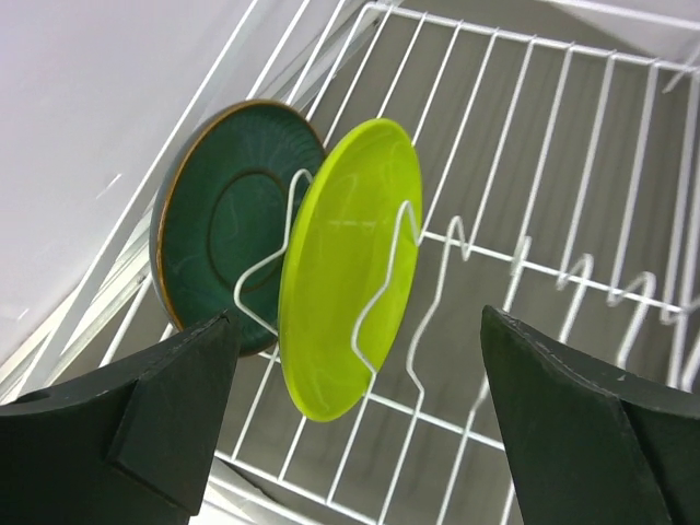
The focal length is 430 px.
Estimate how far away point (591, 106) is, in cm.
32.2
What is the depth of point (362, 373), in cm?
24.2
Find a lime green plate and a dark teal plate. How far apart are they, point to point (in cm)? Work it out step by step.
Lime green plate: at (350, 267), depth: about 21.6 cm
Dark teal plate: at (225, 218), depth: about 21.3 cm
Offset in the image plane: about 6.7 cm
Depth offset = 21.6 - 21.3 = 0.3 cm
Straight-line distance = sqrt(offset in the image plane^2 + depth offset^2) = sqrt(6.7^2 + 0.3^2) = 6.7 cm
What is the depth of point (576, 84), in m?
0.328
